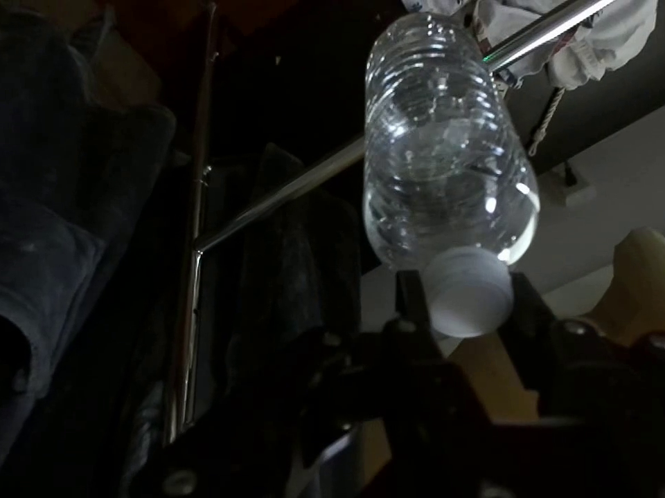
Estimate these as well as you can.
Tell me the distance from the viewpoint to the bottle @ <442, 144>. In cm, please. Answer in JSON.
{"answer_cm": 18}
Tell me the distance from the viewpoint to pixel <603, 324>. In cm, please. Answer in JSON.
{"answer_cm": 90}
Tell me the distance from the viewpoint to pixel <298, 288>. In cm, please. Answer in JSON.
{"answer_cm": 69}
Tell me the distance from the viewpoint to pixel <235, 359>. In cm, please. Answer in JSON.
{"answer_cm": 57}
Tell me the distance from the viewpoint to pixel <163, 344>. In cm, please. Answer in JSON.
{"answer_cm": 48}
